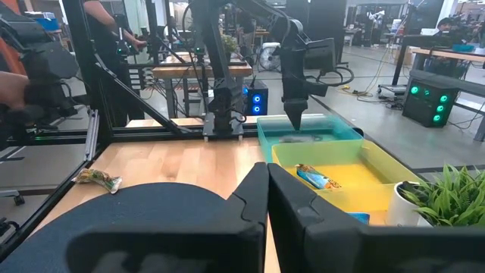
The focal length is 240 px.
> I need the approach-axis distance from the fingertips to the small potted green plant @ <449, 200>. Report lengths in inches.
Around 6.8 inches to go.
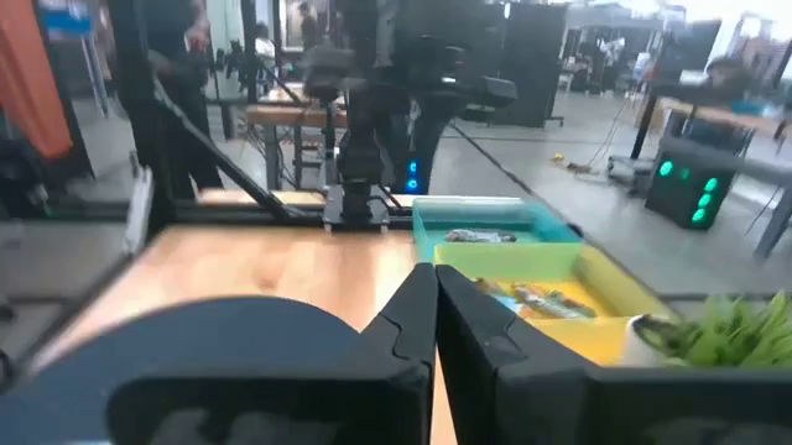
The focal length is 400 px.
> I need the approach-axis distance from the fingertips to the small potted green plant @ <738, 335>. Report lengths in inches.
Around 7.0 inches to go.
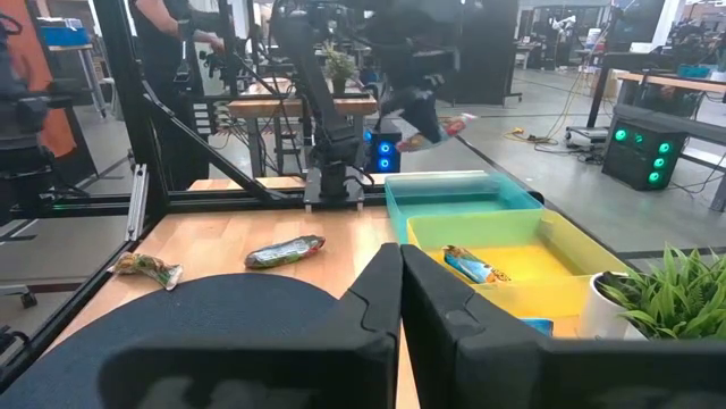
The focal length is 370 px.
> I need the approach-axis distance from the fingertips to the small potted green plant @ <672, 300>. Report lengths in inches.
Around 6.8 inches to go.
